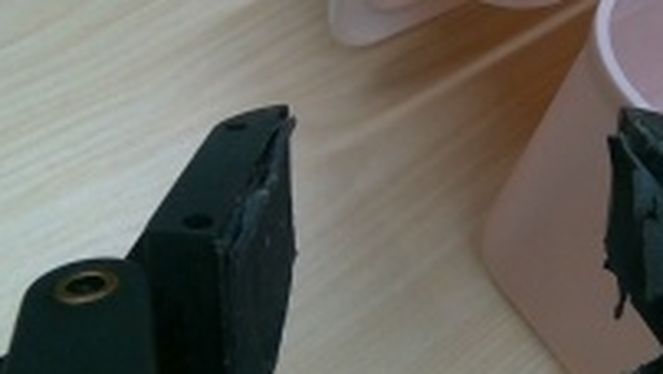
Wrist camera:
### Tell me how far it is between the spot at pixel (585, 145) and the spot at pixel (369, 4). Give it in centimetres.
approximately 11.8 cm

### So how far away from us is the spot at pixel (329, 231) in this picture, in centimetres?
approximately 26.1 cm

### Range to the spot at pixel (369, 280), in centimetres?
approximately 25.4 cm

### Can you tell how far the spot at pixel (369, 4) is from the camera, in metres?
approximately 0.260 m

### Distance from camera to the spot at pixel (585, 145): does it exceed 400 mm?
no

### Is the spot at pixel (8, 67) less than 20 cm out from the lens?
no

